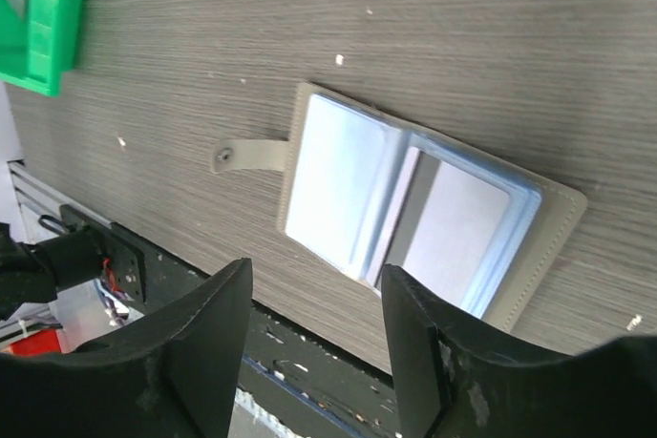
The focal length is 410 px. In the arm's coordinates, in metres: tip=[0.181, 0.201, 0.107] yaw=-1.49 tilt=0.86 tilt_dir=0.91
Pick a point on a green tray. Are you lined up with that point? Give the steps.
Green tray: pixel (19, 50)
Where the gripper would land, going straight down: (418, 217)
Gap right in the picture ≈ -0.426 m
Gap up in the picture ≈ 0.092 m
Picture right, in the arm's axes = (cos(yaw), sin(yaw)) = (cos(-1.49), sin(-1.49)) = (0.081, -0.997)
Picture up, in the arm's axes = (-sin(yaw), cos(yaw)) = (0.997, 0.081)
Move = gap right × picture right + gap up × picture up = -0.426 × (0.081, -0.997) + 0.092 × (0.997, 0.081) = (0.057, 0.432) m
Goal = tip + move = (0.181, 0.201) + (0.057, 0.432) = (0.238, 0.633) m
Distance to move = √(0.057² + 0.432²) = 0.436 m
Lined up (within 0.02 m)? 0.436 ≥ 0.02, so no
